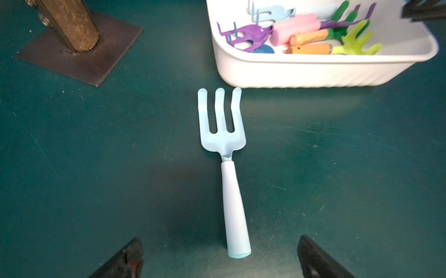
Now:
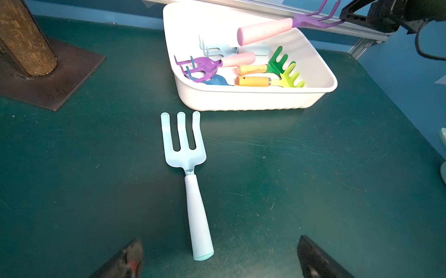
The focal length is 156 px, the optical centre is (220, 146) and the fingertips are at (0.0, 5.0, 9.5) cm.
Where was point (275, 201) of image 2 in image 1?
[327, 201]
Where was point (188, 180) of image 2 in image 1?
[224, 167]
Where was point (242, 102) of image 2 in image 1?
[293, 77]
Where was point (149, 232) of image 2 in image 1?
[182, 218]
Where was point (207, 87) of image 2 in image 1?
[253, 56]
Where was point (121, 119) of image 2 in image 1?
[157, 96]
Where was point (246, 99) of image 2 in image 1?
[299, 72]
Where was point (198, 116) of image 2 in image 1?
[239, 94]
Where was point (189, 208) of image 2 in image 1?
[225, 199]
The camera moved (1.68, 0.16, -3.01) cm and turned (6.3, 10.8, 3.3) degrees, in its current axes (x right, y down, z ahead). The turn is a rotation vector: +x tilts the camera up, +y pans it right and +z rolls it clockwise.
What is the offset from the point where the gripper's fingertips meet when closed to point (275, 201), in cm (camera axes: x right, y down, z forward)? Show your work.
In image 1: (327, 201)
Lens distortion: small
Without the rotation = (327, 201) rotated by (-6.3, -10.8, -3.3) degrees = (295, 209)
Shift in x = 295 - 275 = 20 px
Pixels from centre = 295 - 220 = 75 px
Depth = (focal length · move right - pixels from centre · move ahead) / shift = (156 · 1.68 - 75 · (-3.01)) / 20 = (262.08 - (-225.75)) / 20 = 487.83 / 20 = 24.4 cm
Right of the camera ≈ 8.6 cm
Down from the camera ≈ 8.0 cm
From the fingertips = (right, down, depth) - fingertips = (8.6, 8.0, 24.4) - (0.0, 5.0, 9.5) = (8.6, 3.0, 14.9) cm
Between the fingers? no
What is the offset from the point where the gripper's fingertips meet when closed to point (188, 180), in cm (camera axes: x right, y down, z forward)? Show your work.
In image 1: (224, 167)
Lens distortion: small
Without the rotation = (224, 167) rotated by (-6.3, -10.8, -3.3) degrees = (196, 186)
Shift in x = 196 - 188 = 8 px, too small to triangulate
Depth by eye ≈ 21.7 cm
Right of the camera ≈ -4.5 cm
Down from the camera ≈ 4.4 cm
From the fingertips = (right, down, depth) - fingertips = (-4.5, 4.4, 21.7) - (0.0, 5.0, 9.5) = (-4.5, -0.6, 12.2) cm
Between the fingers? no
